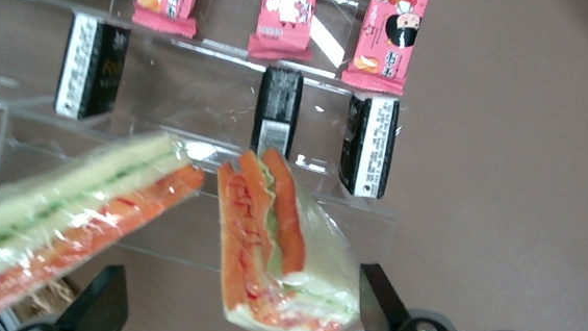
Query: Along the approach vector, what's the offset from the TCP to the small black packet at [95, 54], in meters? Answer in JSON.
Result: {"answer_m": 0.139}
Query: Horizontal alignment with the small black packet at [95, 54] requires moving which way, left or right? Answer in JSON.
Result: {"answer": "left"}
